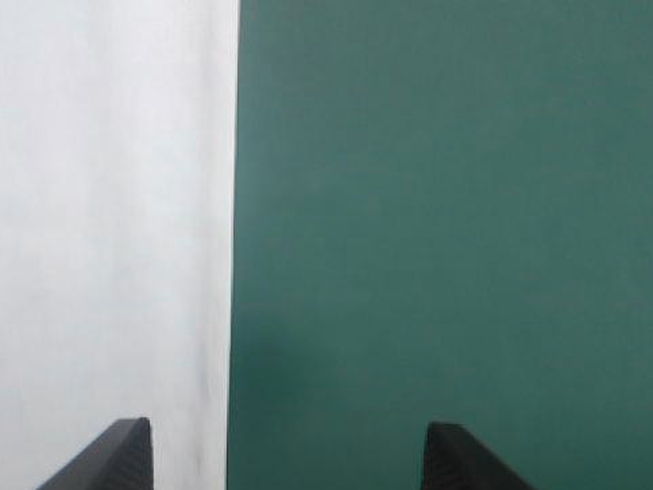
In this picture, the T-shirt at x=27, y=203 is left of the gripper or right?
Left
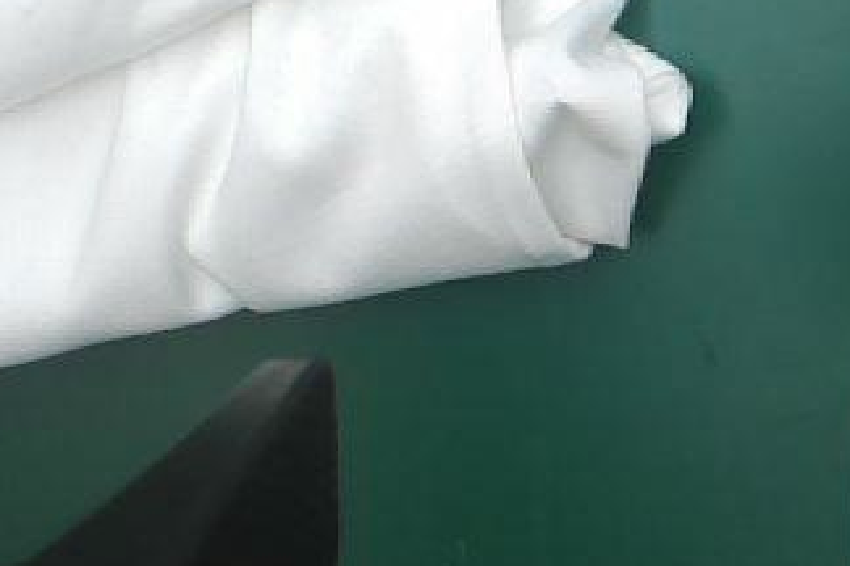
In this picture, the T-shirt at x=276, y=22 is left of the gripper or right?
Left
